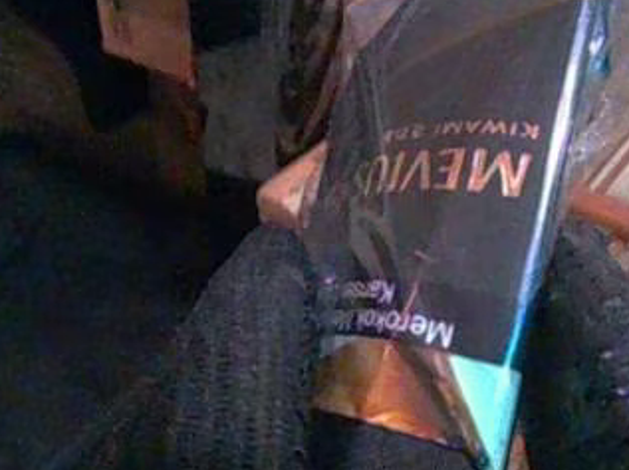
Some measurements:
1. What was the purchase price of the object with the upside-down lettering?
The purchase price cannot be determined from the photo.
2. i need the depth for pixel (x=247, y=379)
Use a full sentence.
Seen from the camera, pixel (x=247, y=379) lies at a depth of 69 mm.
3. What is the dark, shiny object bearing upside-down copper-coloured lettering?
A cigarette pack
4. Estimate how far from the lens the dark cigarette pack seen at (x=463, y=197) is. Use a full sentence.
The dark cigarette pack seen at (x=463, y=197) has a depth from the camera of 91 mm.
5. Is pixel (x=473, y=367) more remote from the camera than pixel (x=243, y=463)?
Yep
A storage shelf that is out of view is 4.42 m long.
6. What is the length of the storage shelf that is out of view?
4.42 m
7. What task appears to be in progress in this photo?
Handling a wrapped package
